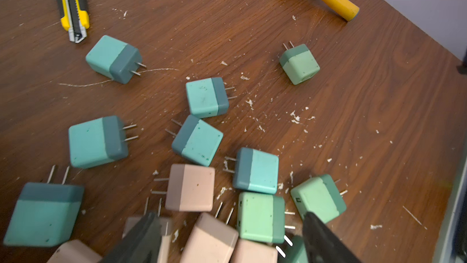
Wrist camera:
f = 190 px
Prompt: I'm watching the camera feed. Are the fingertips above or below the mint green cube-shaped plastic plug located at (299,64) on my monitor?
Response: below

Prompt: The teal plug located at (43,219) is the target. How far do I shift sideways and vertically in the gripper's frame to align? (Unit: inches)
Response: 6.1 inches left, then 2.5 inches down

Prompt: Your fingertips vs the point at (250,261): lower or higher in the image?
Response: higher

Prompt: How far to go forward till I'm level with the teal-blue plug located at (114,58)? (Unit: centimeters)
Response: 16.2 centimeters

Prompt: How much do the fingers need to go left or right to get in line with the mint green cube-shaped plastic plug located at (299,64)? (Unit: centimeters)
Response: 10.3 centimeters right

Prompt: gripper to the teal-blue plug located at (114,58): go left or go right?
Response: left

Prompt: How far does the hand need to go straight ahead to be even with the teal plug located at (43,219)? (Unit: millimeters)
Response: 42 millimeters

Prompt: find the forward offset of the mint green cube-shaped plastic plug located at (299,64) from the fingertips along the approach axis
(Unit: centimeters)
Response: 20.8 centimeters

